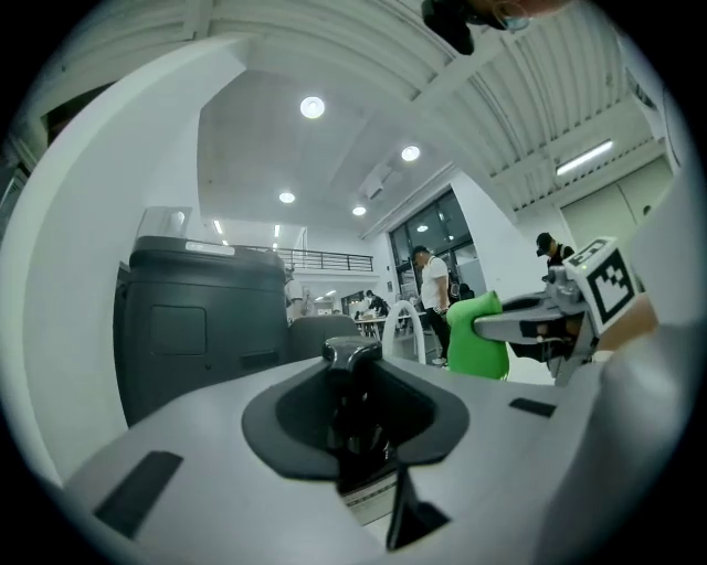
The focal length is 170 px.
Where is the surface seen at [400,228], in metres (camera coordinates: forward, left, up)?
(6.259, -1.960, 1.868)

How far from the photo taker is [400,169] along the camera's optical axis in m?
4.316

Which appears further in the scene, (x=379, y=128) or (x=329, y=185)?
(x=329, y=185)

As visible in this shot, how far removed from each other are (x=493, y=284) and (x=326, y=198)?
5402 mm

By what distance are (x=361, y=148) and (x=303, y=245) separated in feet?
12.561

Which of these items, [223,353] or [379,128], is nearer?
[223,353]

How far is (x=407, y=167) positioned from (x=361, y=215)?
2467 millimetres

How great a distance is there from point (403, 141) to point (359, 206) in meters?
2.664

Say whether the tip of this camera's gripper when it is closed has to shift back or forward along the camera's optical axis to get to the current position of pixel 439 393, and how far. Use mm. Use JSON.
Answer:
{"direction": "back", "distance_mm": 54}

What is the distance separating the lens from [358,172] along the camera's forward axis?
447.8cm

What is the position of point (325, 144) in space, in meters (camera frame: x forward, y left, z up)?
(3.530, 0.634, 3.351)

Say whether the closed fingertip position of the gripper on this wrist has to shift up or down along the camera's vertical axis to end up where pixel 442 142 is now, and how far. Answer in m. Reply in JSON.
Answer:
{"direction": "up", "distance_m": 1.431}

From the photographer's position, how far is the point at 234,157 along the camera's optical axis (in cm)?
324.3

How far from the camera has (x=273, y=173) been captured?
13.229ft

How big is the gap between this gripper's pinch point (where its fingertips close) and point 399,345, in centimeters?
245.3

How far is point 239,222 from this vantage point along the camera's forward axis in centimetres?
503.5

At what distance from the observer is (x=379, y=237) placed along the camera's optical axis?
22.479 feet

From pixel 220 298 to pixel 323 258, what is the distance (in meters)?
5.998

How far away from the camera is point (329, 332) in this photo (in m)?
0.734

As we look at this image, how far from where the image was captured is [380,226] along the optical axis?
6.419 metres

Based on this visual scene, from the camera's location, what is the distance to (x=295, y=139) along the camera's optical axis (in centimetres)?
328.1

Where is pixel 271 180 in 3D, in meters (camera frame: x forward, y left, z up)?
(4.189, 2.305, 2.800)

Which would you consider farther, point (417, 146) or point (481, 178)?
point (417, 146)

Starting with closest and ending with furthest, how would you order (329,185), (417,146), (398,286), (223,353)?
1. (223,353)
2. (417,146)
3. (329,185)
4. (398,286)

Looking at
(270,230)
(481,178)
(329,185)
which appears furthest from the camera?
(270,230)

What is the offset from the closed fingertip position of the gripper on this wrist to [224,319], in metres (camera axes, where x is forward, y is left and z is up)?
(0.274, 0.350, -0.065)

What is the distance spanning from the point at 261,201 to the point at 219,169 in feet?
5.297
